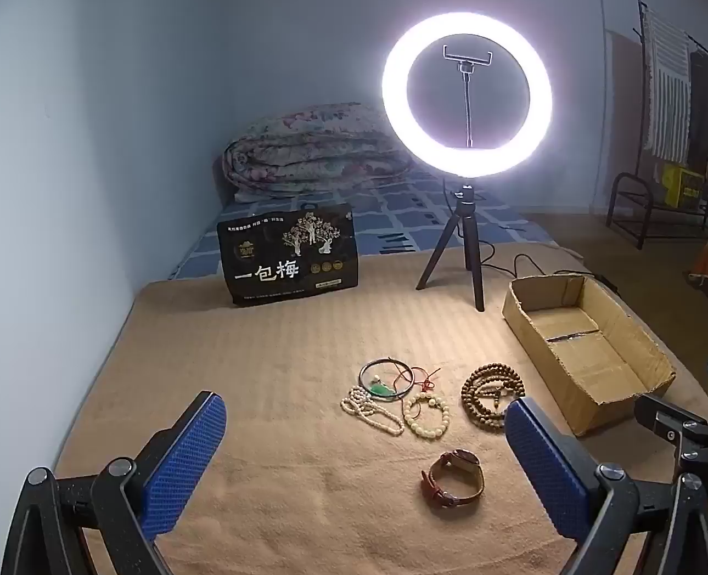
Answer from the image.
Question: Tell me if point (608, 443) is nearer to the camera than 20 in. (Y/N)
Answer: Y

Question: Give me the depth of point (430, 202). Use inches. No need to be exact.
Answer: Depth: 42 in.

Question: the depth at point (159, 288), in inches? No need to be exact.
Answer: Maybe 25 in.

